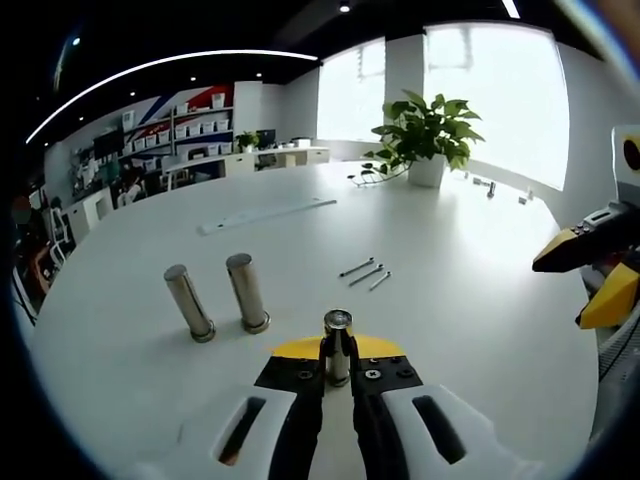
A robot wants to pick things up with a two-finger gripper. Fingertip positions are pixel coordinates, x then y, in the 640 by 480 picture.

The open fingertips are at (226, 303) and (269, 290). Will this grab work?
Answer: Yes

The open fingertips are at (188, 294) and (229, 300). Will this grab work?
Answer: No

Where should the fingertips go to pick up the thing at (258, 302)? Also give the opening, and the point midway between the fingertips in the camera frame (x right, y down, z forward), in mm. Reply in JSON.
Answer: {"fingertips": [[224, 292], [273, 294]], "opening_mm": 41, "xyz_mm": [-65, 38, 148]}

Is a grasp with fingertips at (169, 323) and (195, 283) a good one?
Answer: Yes

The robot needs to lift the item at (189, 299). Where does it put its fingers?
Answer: [[166, 314], [210, 292]]

